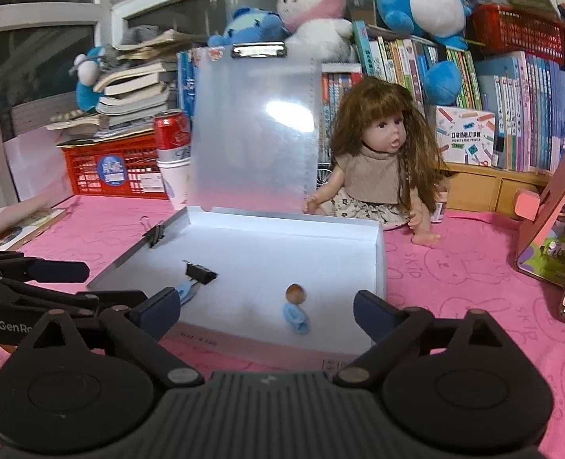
1. Pixel (406, 229) and pixel (26, 134): distance, in metres?
0.872
2. Need depth of the black binder clip at (201, 272) from the camera. Report lengths in metres.
0.332
3. Give the pixel coordinates of the doll.
(382, 158)
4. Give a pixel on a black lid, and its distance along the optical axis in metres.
no black lid visible
